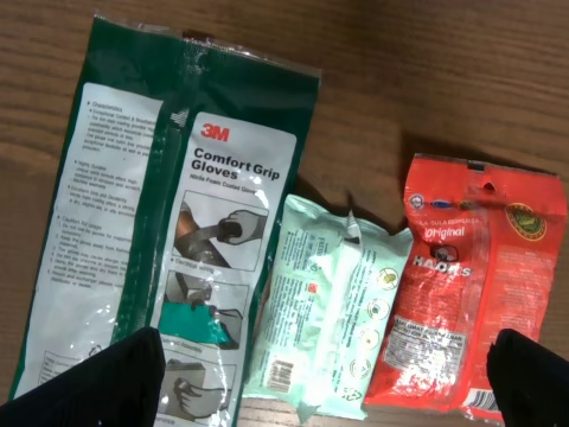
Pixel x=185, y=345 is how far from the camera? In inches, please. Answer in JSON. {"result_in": 9.2}
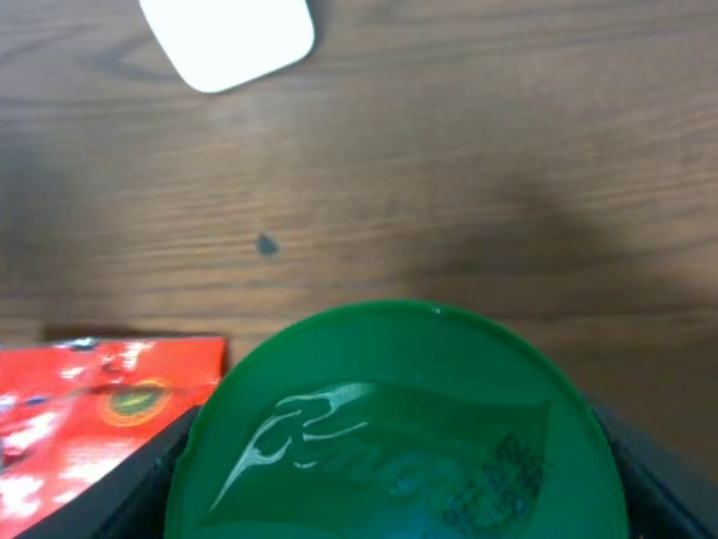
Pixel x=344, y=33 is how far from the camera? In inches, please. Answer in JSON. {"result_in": 13.0}
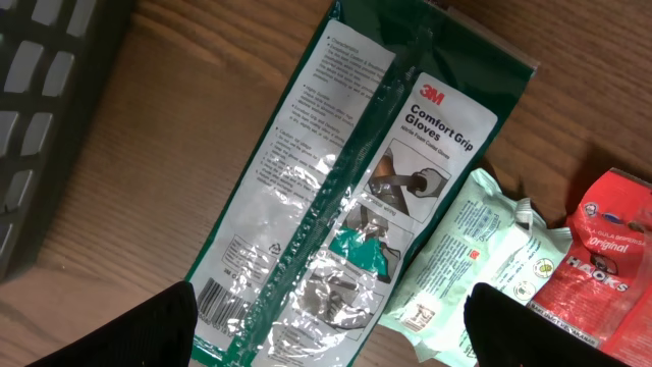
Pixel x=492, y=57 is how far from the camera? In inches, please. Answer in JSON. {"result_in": 8.5}
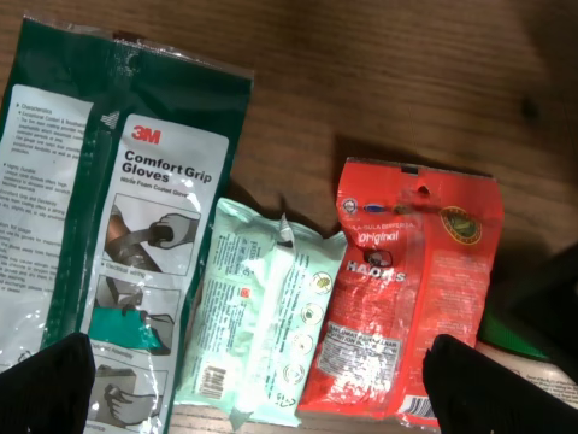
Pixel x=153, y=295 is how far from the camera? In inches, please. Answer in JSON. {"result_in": 8.6}
